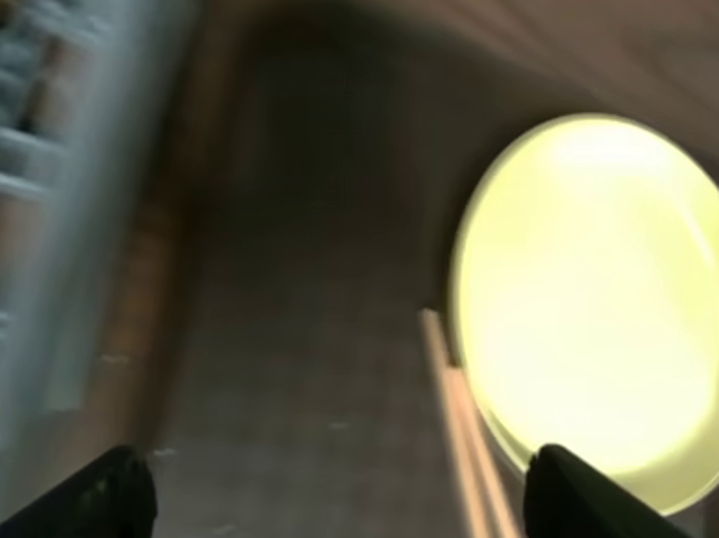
- Determine how far the end effector tips are from the round yellow plate at (609, 297). Answer in inches.
- 9.6 in.
